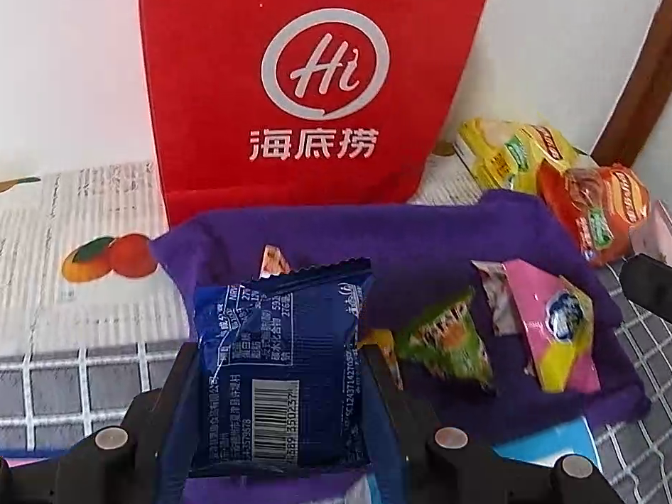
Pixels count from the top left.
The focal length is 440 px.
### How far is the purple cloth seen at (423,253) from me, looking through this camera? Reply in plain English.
Approximately 13.9 inches.

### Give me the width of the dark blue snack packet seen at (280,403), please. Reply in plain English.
roughly 1.5 inches

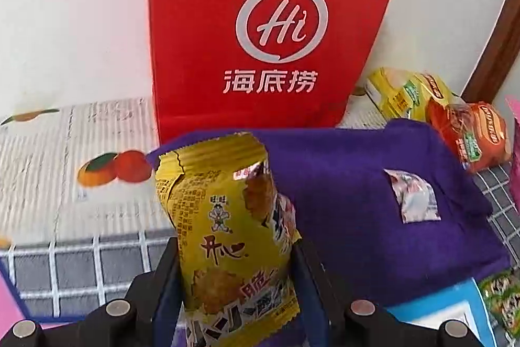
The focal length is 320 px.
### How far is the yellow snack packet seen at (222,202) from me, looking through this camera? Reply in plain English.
Approximately 3.5 inches.

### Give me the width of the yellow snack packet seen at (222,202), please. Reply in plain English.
roughly 1.4 inches

